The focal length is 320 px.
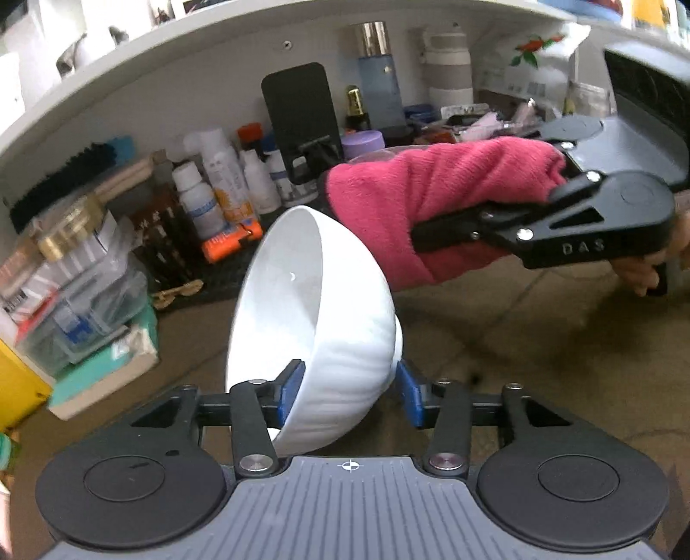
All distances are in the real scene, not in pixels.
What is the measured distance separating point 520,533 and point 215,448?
0.625ft

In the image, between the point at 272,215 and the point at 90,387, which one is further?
the point at 272,215

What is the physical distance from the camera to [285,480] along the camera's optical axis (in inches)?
2.11

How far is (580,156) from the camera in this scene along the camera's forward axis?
0.435 feet

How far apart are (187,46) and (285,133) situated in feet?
0.457

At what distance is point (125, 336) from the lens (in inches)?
9.32

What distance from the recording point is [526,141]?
0.425 feet

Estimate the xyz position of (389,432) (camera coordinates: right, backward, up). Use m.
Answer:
(0.022, -0.170, -0.080)

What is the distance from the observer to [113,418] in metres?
0.198

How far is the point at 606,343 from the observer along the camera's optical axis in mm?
171

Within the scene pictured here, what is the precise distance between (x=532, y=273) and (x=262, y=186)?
285mm

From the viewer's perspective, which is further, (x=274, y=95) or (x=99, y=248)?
(x=274, y=95)

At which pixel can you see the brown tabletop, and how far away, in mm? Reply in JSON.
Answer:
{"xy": [496, 345], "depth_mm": 196}

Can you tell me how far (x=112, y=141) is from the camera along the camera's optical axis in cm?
26.3

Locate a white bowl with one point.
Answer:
(315,328)

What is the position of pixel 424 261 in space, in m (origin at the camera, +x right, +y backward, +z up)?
(0.040, -0.173, 0.017)

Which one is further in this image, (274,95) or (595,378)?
(274,95)

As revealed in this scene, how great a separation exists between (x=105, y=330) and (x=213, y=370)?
4.81 inches

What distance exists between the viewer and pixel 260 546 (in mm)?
36
